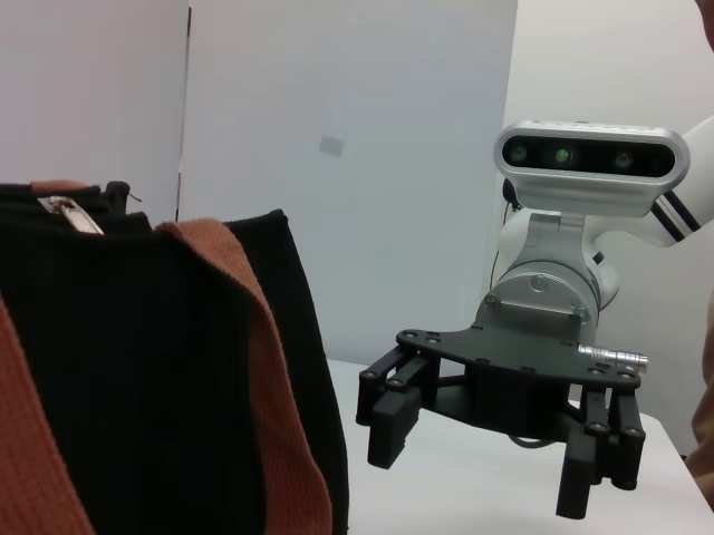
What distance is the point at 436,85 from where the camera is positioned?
0.800 metres

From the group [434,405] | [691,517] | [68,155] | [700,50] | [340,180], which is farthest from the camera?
[700,50]

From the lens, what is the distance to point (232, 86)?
85.8 cm

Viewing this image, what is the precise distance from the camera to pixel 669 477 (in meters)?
0.629

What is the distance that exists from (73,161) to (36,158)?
0.052 meters

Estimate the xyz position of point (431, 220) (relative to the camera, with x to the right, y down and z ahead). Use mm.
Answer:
(98, -61, 815)

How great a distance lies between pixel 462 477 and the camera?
0.564 meters

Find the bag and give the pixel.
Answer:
[146,369]

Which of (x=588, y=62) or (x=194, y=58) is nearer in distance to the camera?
(x=194, y=58)

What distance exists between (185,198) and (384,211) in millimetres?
263

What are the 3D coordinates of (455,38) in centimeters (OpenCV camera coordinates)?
(12.2, -26.9, 79.0)

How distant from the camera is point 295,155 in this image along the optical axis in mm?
848

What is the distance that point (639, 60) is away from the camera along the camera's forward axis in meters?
1.693

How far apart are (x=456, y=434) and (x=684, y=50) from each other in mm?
1423

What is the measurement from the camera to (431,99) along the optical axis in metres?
0.802

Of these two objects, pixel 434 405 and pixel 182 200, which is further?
pixel 182 200

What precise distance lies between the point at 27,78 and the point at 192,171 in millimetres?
286

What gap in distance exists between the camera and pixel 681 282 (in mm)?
1648
